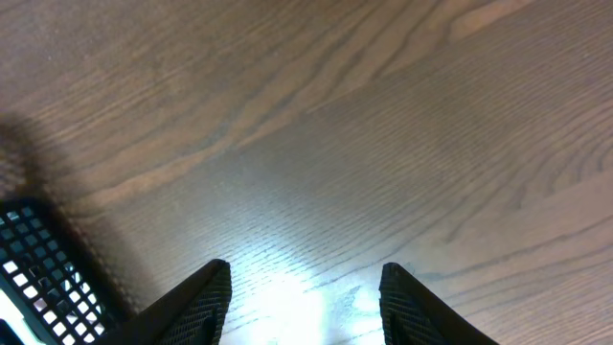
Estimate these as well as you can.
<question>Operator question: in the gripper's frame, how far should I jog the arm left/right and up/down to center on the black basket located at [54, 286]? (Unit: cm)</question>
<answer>It's 21.1 centimetres to the left and 12.5 centimetres down in the gripper's frame.</answer>
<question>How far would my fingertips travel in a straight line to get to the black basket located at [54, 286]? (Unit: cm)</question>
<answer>Distance is 27.4 centimetres.</answer>
